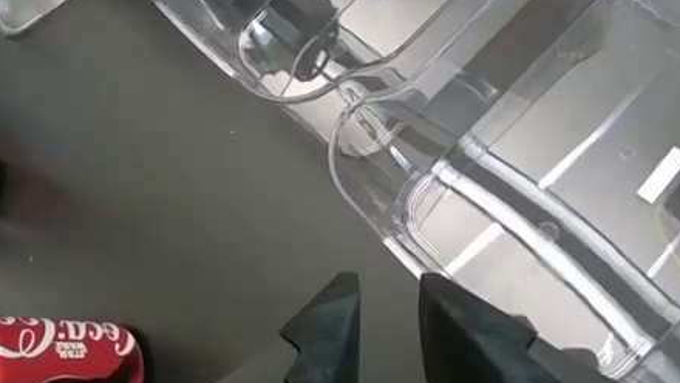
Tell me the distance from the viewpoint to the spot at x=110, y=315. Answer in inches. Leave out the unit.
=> 13.4
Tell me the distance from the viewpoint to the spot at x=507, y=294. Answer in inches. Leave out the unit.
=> 10.7
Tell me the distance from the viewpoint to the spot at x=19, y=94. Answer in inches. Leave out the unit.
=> 17.0
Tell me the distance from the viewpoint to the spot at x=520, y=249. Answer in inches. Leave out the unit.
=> 11.0
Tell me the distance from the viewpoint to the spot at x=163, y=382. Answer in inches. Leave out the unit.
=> 12.5
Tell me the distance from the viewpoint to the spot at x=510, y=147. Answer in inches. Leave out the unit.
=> 11.8
